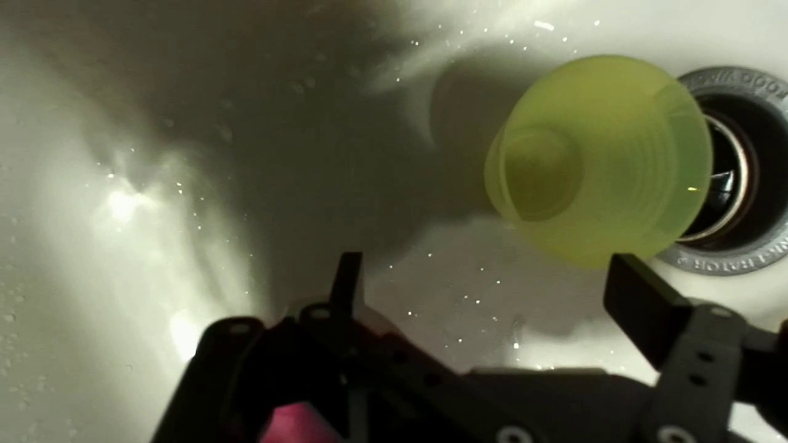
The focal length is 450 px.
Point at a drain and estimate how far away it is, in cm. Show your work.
Position in the image: (729, 266)
Opposite edges: (720, 275), (744, 67)
Apparent span = sqrt((744 - 720)**2 + (275 - 67)**2) = 209 px
True span ~ 11.1 cm
Distance = focal length * true span / apparent span = 450 * 11.1 / 209 = 23.9 cm
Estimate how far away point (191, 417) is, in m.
0.082
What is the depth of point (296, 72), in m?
0.241
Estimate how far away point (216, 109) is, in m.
0.243
